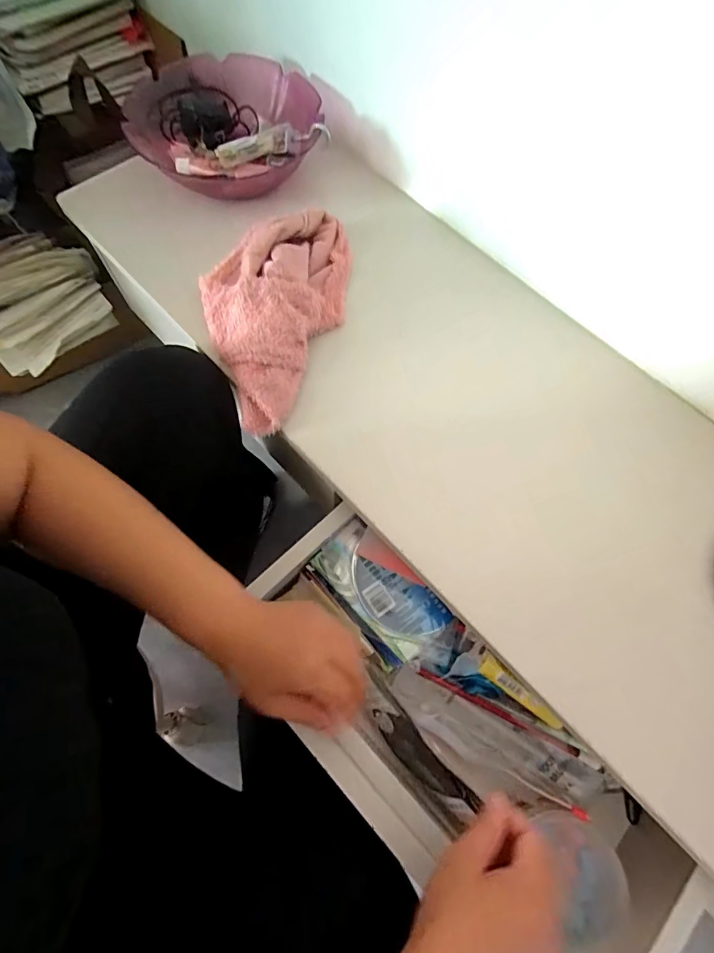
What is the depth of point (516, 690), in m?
0.432
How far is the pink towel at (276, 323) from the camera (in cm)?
49.2
